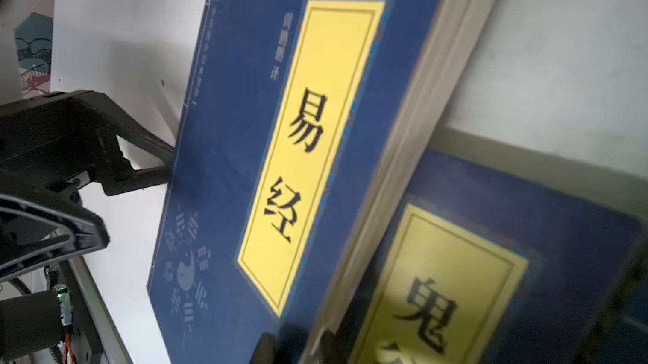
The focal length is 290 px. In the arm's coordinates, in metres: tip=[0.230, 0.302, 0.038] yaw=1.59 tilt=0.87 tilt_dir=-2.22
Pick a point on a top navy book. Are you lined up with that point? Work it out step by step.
Top navy book: pixel (288, 153)
Spot straight below the gripper: (293, 346)
Offset right in the image ≈ -0.004 m
Offset up in the image ≈ 0.060 m
Image right, in the arm's axes = (cos(yaw), sin(yaw)) = (cos(1.59), sin(1.59)) = (-0.019, 1.000)
Image up, in the arm's axes = (-sin(yaw), cos(yaw)) = (-1.000, -0.019)
Move = offset right * image right + offset up * image up = -0.004 * (-0.019, 1.000) + 0.060 * (-1.000, -0.019) = (-0.060, -0.005) m
Target = tip + move = (0.230, 0.302) + (-0.060, -0.005) = (0.170, 0.297) m
Length of the move = sqrt((-0.060)^2 + (-0.005)^2) = 0.060 m
Lined up (within 0.02 m)? 0.060 >= 0.02, so no
